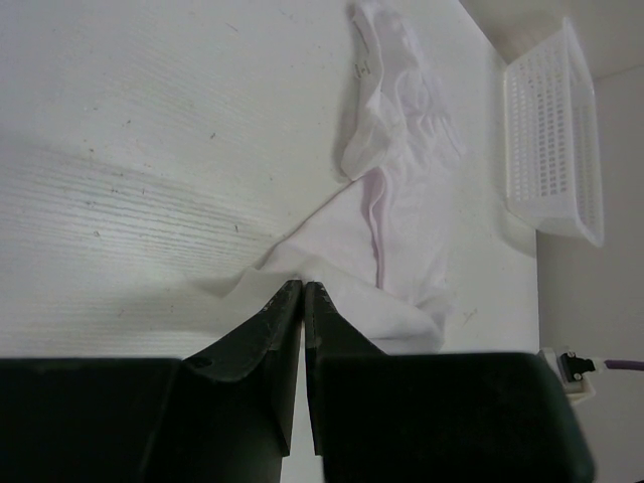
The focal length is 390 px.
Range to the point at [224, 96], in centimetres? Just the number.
27.6
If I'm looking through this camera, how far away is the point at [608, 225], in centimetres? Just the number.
73.1
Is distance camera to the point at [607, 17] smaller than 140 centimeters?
yes
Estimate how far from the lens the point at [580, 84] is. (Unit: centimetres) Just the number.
76.2
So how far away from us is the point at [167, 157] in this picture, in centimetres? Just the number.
24.3
